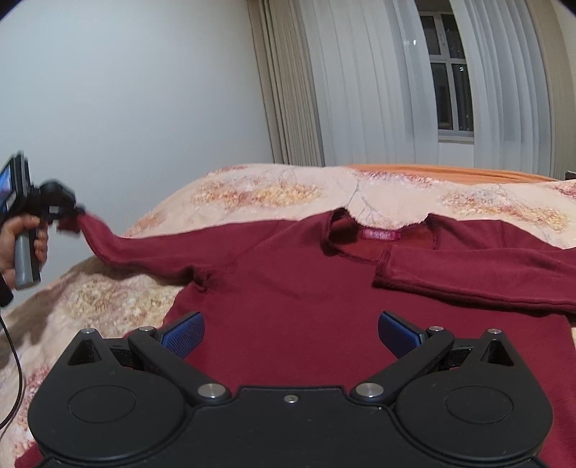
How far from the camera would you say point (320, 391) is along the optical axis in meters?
0.056

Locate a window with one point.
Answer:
[452,97]

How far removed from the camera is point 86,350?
0.069 meters

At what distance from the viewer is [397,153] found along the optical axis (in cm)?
225.8

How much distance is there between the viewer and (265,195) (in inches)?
21.46

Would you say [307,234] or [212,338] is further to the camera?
[307,234]

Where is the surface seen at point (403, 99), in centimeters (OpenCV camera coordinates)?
(100.2, -133.1, 201.2)

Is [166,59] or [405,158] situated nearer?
[166,59]

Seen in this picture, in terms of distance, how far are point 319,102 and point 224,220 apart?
2.342m

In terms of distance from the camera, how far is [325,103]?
2322 millimetres

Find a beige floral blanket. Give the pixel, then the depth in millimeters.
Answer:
(259, 191), 569 millimeters

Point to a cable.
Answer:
(21, 378)

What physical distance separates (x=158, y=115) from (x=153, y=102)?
3.84 inches

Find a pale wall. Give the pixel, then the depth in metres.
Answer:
[126,90], 1.162 metres

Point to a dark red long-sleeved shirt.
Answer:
(295, 284)

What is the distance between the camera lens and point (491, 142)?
1780 mm

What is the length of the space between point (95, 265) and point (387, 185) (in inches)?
23.72

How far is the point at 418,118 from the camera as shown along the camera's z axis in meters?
2.028

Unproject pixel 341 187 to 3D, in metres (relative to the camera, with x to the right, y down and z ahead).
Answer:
(0.104, -0.128, 0.553)

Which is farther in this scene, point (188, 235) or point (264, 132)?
point (264, 132)

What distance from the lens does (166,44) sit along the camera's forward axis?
1.312 meters

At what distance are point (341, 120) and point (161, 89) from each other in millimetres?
1653
